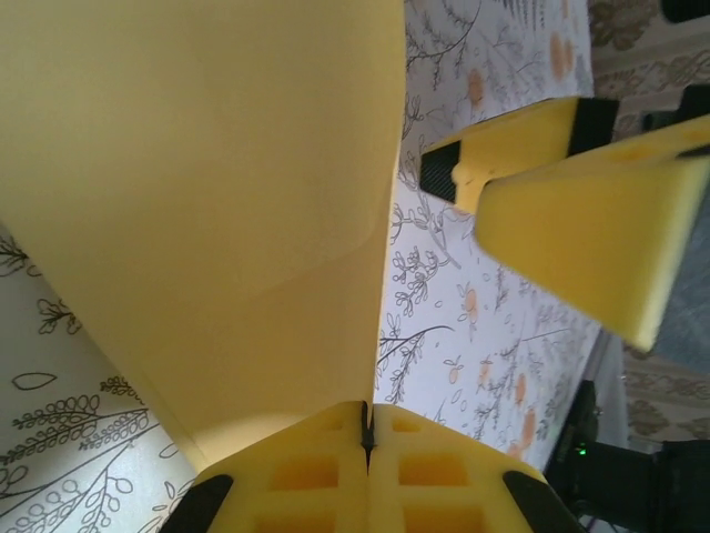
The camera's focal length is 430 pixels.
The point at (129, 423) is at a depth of 100 mm.
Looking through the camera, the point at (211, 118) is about 115 mm away.
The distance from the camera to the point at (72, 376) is 91 mm.
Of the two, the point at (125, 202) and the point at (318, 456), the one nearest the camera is the point at (318, 456).
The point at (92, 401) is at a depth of 95 mm.
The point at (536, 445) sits 335 mm from the camera.
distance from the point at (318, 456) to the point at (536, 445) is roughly 321 mm
